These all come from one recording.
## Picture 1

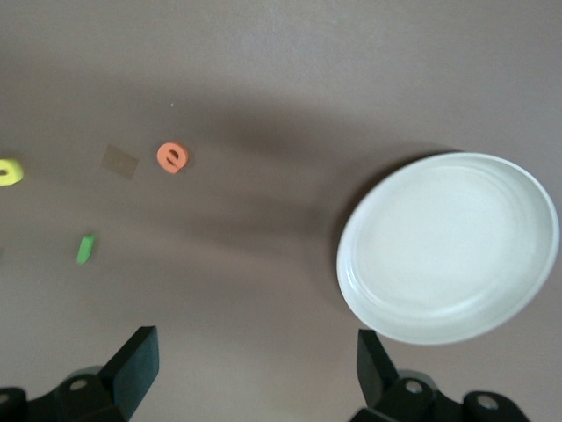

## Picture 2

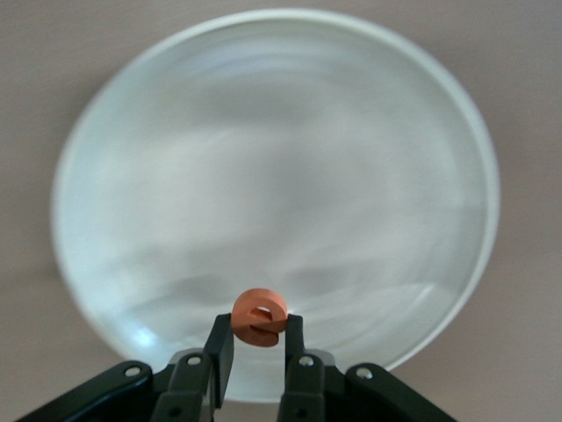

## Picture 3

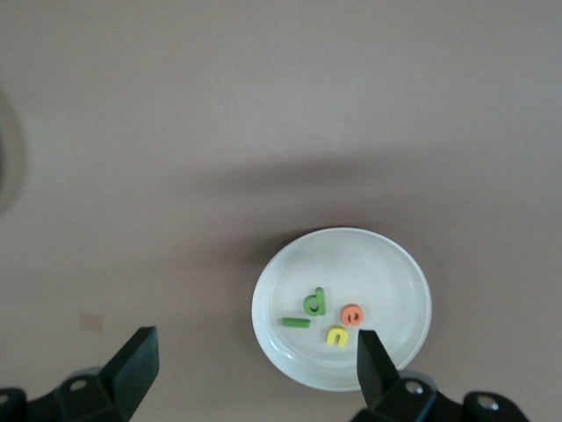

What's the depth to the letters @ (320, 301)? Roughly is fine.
around 0.39 metres
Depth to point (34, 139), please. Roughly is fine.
around 0.38 metres
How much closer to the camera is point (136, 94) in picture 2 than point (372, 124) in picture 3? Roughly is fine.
0.23 metres
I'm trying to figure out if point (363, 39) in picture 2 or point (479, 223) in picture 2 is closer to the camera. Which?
point (363, 39) in picture 2
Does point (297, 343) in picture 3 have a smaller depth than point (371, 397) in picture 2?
no
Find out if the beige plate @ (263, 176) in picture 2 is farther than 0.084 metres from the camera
yes
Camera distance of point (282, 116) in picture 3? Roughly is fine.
around 0.36 metres
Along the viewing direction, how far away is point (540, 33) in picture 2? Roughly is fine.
around 0.15 metres
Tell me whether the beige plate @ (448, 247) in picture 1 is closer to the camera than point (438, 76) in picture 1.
no
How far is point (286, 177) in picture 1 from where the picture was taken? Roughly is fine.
around 0.31 metres
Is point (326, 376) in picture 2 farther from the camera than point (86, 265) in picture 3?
no
